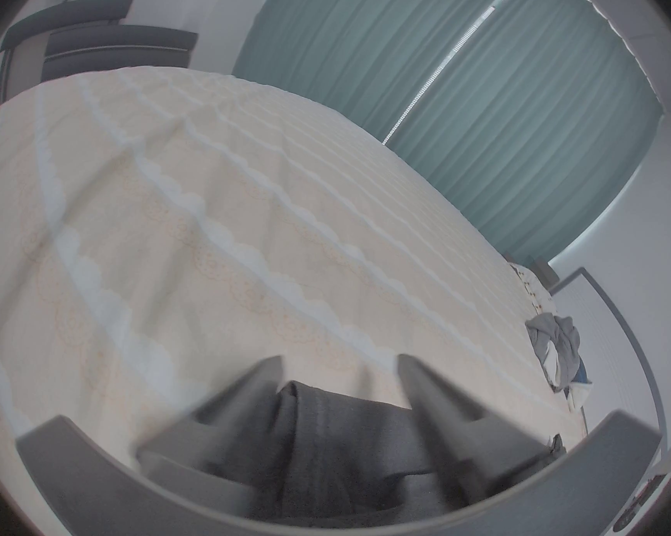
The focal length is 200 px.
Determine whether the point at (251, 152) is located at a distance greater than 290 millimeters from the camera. No
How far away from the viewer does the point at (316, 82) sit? 1199 millimeters
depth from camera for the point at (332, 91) 1204 millimeters
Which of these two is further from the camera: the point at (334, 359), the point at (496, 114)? The point at (496, 114)
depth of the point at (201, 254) 102 millimeters
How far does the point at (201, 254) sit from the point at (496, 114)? 1757 millimeters
